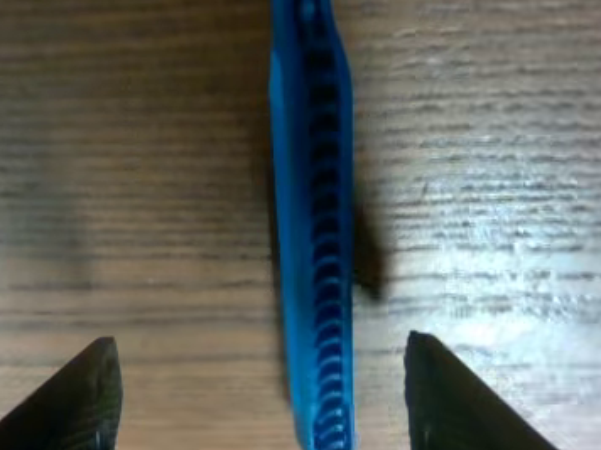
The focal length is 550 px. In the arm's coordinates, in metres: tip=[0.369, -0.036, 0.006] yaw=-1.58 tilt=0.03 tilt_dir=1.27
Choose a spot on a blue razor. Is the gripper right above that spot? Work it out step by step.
Blue razor: at (314, 203)
Spot straight below the gripper: (250, 309)
Error right in the picture ≈ 0.011 m
Error up in the picture ≈ 0.028 m
Picture right, in the arm's axes = (cos(yaw), sin(yaw)) = (cos(-1.58), sin(-1.58)) = (-0.009, -1.000)
Picture up, in the arm's axes = (-sin(yaw), cos(yaw)) = (1.000, -0.009)
Move = error right · picture right + error up · picture up = 0.011 · (-0.009, -1.000) + 0.028 · (1.000, -0.009) = (0.028, -0.011) m
Target = tip + move = (0.369, -0.036) + (0.028, -0.011) = (0.397, -0.047) m
Length of the move = √(0.028² + (-0.011)²) = 0.030 m
Lined up (within 0.02 m)? 0.030 ≥ 0.02, so no
